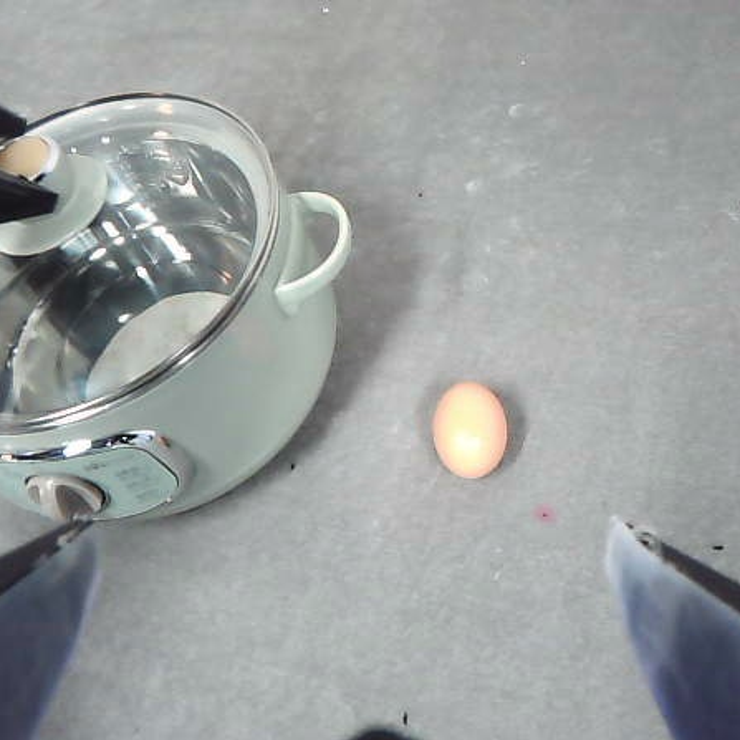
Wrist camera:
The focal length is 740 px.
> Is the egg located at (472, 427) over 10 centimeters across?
No.
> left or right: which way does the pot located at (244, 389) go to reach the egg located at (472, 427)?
Right.
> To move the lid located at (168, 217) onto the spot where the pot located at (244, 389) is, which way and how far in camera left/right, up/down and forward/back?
Right: 6.3 centimeters, down: 11.1 centimeters and back: 8.3 centimeters.
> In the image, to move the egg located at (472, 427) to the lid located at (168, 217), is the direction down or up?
Up.
